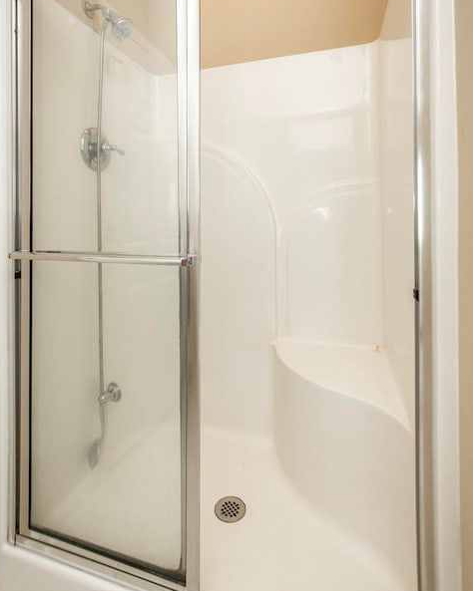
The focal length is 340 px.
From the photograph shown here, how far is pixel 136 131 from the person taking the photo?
1.00m

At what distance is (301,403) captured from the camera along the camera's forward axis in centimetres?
134

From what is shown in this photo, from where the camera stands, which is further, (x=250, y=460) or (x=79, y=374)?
(x=250, y=460)

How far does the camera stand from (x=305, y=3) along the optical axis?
5.01 ft

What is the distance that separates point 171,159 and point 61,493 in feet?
3.46

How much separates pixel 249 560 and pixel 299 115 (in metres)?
1.70

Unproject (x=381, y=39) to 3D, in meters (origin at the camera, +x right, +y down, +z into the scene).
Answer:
(0.58, -1.04, 1.38)

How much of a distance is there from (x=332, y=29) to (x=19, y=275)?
1622 mm

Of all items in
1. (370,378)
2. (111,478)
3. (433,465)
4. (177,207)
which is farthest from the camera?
(370,378)

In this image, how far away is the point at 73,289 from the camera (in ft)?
3.58

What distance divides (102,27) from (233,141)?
2.43 ft

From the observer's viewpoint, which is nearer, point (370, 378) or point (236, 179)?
point (370, 378)

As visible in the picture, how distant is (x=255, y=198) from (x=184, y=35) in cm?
85

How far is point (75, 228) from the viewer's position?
1049 mm

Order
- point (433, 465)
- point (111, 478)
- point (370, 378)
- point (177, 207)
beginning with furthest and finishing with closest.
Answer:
point (370, 378) → point (111, 478) → point (177, 207) → point (433, 465)

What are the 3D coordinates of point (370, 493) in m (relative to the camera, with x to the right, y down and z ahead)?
(0.42, 0.62, 1.11)

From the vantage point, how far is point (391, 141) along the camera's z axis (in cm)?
123

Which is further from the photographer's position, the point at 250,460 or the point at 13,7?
the point at 250,460

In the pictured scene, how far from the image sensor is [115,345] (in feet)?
3.70

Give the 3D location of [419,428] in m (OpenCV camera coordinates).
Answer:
(0.38, 0.28, 0.74)

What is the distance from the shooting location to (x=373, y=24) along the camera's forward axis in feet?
4.78

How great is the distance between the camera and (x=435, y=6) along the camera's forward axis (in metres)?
0.66

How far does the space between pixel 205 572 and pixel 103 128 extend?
1330 mm
